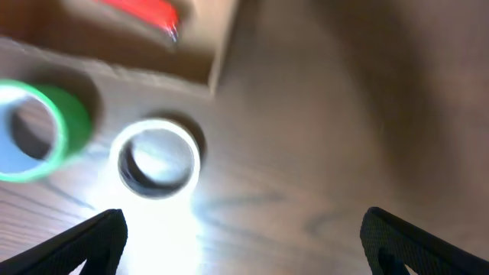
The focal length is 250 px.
Right or left: which way would the box seen at (75, 33) need to move to be horizontally centred in the frame? Right
Which side of the frame should the green tape roll seen at (23, 168) be slid toward to align with the gripper? Right
To get the green tape roll seen at (23, 168) to the box seen at (75, 33), which way does it have to go in the frame: down or up? Up
